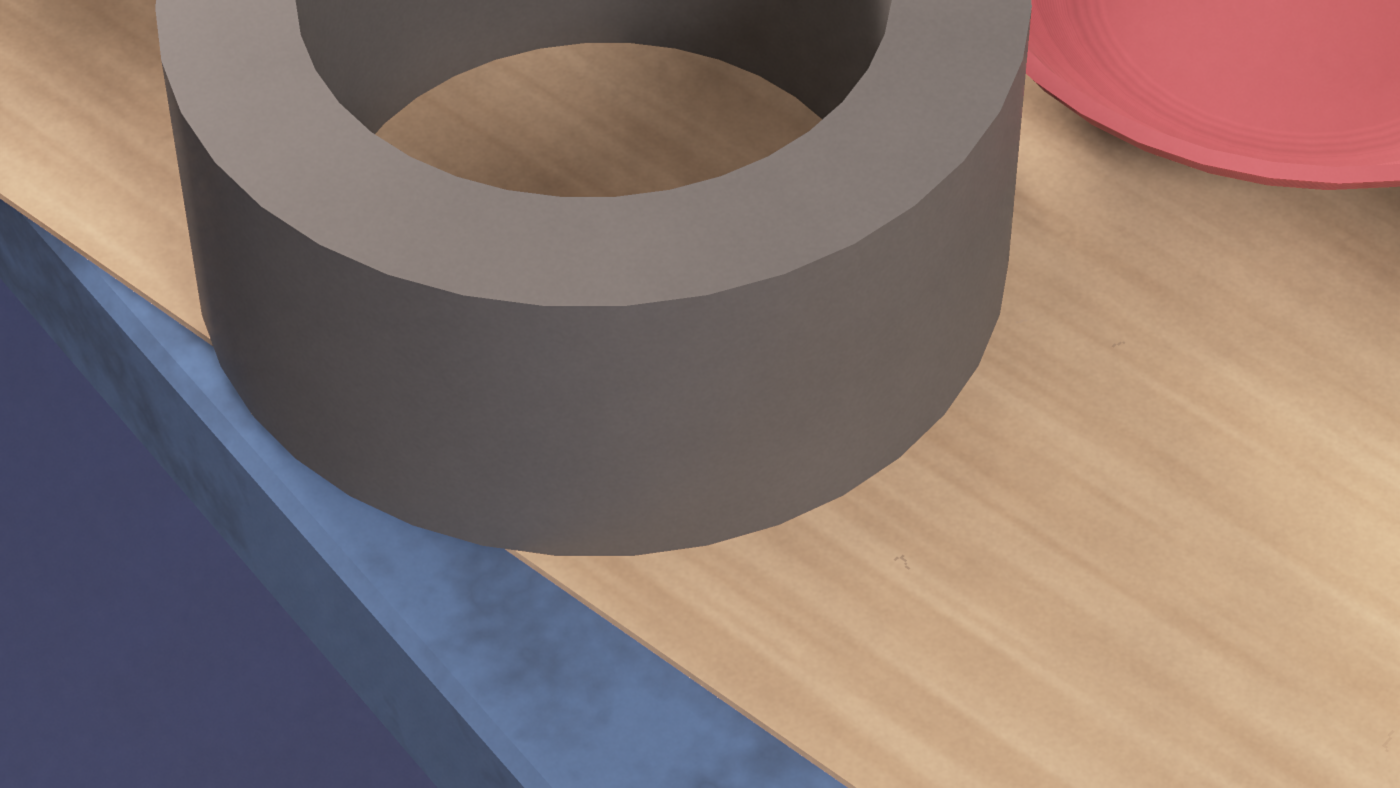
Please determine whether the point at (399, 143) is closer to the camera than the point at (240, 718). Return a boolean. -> True
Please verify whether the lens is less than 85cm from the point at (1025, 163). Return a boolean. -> True
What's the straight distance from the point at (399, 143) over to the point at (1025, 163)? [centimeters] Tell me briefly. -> Best guess: 8.8cm.
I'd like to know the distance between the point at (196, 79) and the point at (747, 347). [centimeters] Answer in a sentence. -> The distance is about 7.7cm.
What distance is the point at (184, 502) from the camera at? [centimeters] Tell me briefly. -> Roughly 159.2cm from the viewpoint.
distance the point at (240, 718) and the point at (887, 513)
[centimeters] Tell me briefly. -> Somewhere around 107.0cm.
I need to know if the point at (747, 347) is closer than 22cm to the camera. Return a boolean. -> False
